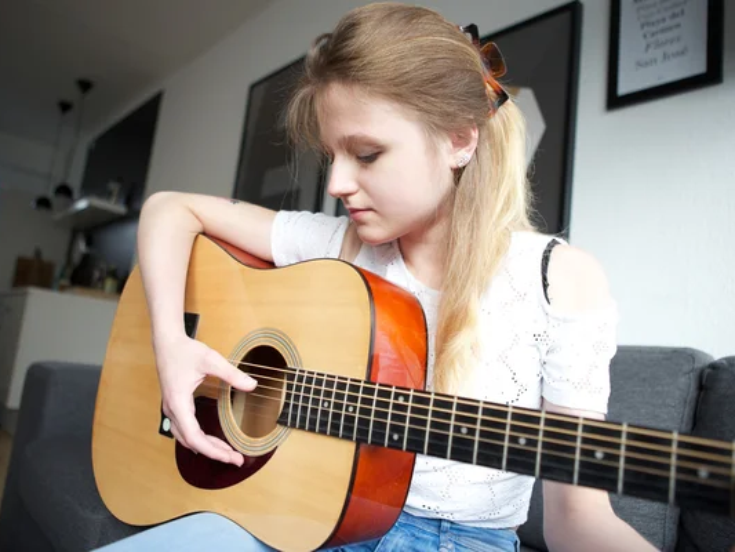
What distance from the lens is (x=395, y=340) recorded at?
2.22 ft

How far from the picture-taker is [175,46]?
11.8 ft

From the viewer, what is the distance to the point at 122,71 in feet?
13.3

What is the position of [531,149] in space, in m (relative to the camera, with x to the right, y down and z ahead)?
(0.47, -0.36, 1.56)

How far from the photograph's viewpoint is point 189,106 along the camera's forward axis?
11.7ft

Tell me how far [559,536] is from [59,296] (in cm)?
340

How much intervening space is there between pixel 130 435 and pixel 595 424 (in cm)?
85

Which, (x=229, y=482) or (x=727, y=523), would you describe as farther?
(x=727, y=523)

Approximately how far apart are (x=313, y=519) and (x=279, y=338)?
26 centimetres

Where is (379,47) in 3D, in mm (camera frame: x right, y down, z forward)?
(18, -326, 768)

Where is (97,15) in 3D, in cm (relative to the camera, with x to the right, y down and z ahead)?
(-172, -165, 337)

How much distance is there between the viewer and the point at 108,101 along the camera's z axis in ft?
15.0

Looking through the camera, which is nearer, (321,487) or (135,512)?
(321,487)

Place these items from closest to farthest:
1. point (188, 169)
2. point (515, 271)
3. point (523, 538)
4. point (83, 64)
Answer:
point (515, 271) → point (523, 538) → point (188, 169) → point (83, 64)

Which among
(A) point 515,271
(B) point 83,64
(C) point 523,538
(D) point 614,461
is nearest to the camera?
(D) point 614,461

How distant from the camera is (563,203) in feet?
4.82

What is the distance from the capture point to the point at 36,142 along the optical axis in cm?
592

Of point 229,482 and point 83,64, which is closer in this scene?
point 229,482

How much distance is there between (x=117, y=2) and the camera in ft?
10.5

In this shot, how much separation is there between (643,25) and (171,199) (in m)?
1.25

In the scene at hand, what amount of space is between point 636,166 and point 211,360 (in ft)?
3.73

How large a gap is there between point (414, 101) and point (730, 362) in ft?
2.54

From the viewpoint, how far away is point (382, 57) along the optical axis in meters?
0.76
